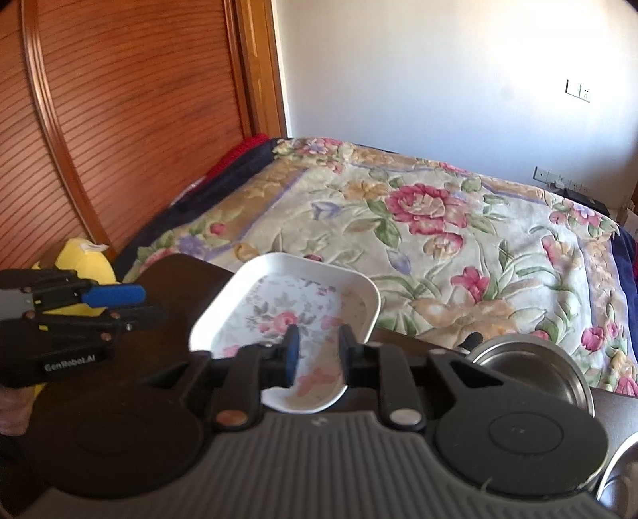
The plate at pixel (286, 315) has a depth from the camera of 279 millimeters.
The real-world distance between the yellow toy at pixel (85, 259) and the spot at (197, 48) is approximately 733 millimeters.
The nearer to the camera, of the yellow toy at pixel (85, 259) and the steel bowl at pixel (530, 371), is the steel bowl.
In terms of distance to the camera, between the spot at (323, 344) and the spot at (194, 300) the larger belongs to the spot at (194, 300).
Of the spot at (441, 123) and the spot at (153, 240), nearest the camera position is the spot at (153, 240).
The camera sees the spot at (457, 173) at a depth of 1004 millimeters.
